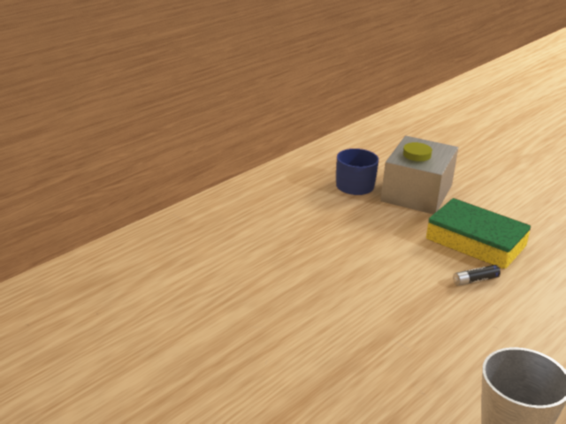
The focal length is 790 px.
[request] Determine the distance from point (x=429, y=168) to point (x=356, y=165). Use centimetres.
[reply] 11 cm
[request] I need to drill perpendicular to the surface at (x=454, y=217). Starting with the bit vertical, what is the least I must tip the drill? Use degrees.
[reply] 0°
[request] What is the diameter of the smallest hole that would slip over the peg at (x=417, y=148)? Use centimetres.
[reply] 3 cm
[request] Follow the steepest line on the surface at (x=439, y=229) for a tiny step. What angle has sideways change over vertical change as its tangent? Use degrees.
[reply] 1°
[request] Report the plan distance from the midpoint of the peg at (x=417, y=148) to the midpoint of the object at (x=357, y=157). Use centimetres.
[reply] 7 cm
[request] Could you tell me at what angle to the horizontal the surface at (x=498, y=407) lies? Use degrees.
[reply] 83°
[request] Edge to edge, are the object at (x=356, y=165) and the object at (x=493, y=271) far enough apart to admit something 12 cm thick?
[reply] yes
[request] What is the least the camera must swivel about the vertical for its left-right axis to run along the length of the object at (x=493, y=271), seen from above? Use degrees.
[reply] 21°
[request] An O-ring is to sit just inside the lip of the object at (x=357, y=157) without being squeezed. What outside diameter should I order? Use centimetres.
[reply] 5 cm
